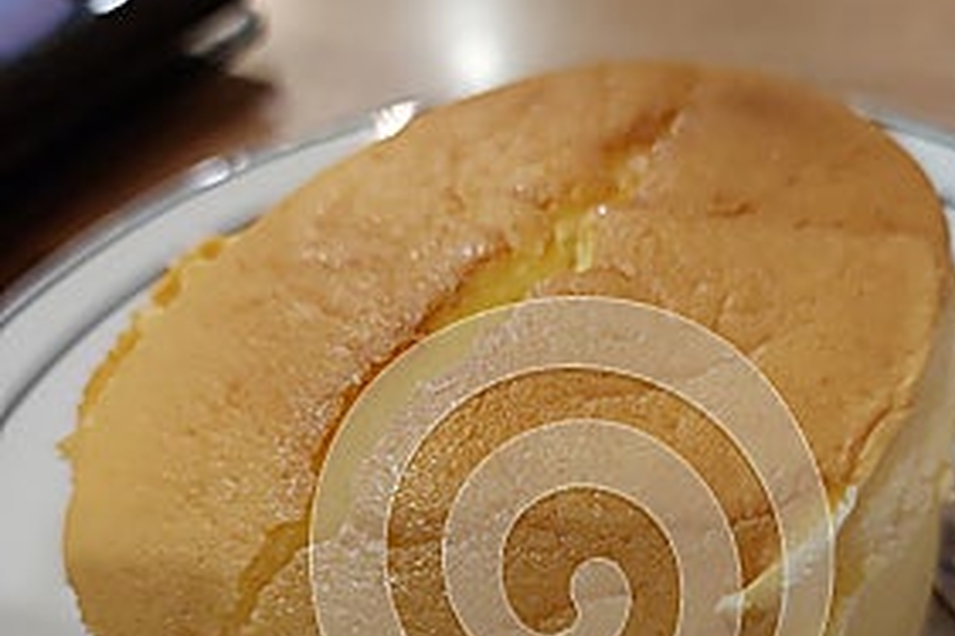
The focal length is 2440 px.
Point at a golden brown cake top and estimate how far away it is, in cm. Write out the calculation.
Pixel: (433, 260)
Edges: (79, 600), (902, 151)
Span in the image = √((902 - 79)² + (600 - 151)²) = 938 px
Actual span ≈ 9.7 cm
Depth = focal length × actual span / span in the image = 2440 × 9.7 / 938 = 25.2 cm
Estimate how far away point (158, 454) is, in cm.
24.5
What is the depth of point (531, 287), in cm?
25.4
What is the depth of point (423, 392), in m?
0.243
